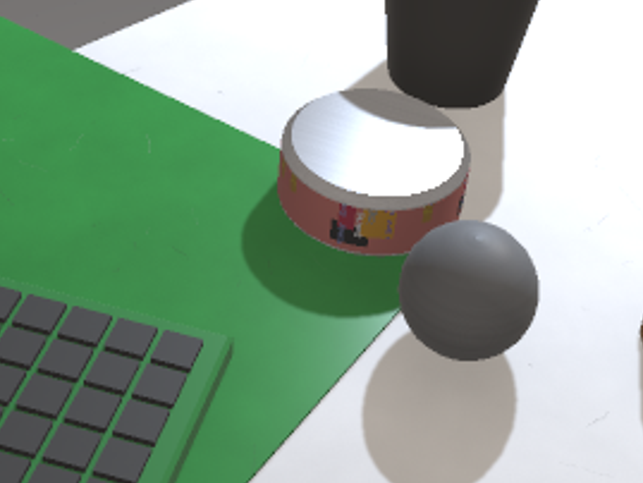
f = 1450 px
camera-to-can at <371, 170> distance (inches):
25
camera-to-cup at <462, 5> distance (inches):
27
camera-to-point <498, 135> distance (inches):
28
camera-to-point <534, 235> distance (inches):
26
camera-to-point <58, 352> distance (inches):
22
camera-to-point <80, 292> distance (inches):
24
